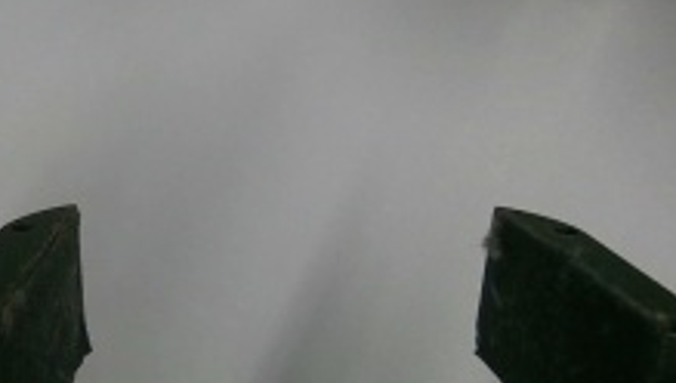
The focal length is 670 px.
Q: How far into the scene is the surface at x=507, y=180, counting from the camera? No need to be exact. Tell me briefly.
A: That's 200 mm.
Q: What's the distance to the surface at x=26, y=378 from the camera position? No need to be exact. Tell me briefly.
A: I'd say 70 mm.
Q: Answer this for the image: the surface at x=158, y=316 closer to the camera than the surface at x=486, y=91? Yes or no?
A: yes
Q: Find the depth of the surface at x=10, y=106. No need to be exact. Tell me briefly.
A: 181 mm, roughly.
Q: What's the as-the-crow-flies distance from the surface at x=26, y=378 to the surface at x=507, y=180? No need to be exact. Tell me briefly.
A: Close to 155 mm.
Q: what is distance of the surface at x=501, y=63 to the camera
No need to be exact. Tell me briefly.
A: Estimated at 216 mm.
Q: What depth does the camera see the surface at x=47, y=20 at? No need to be exact. Tell me briefly.
A: That's 195 mm.
